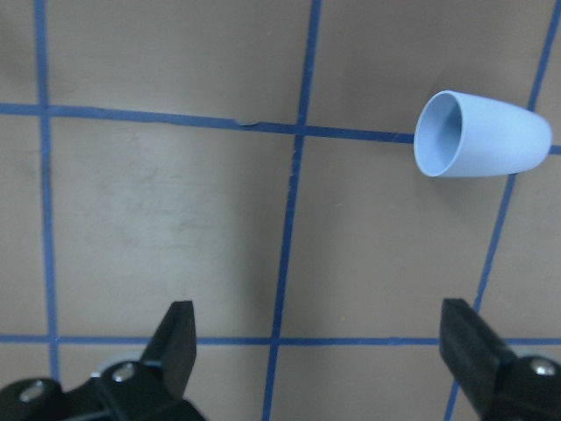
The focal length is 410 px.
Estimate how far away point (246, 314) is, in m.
0.457
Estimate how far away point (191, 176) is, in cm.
40.6
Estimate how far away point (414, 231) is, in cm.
45.2
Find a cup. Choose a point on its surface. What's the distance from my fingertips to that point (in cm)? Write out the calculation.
Where the fingertips would meet: at (317, 308), depth ~ 15.9 cm
Cup: at (468, 135), depth ~ 34.8 cm
Ahead = object depth - fingertip depth = 34.8 - 15.9 = 18.9 cm
Right of the fingertips ~ 14.2 cm
Down from the fingertips ~ -10.1 cm
Straight-line distance = sqrt(ahead**2 + right**2 + down**2) = sqrt(18.9**2 + 14.2**2 + (-10.1)**2) = 25.7 cm
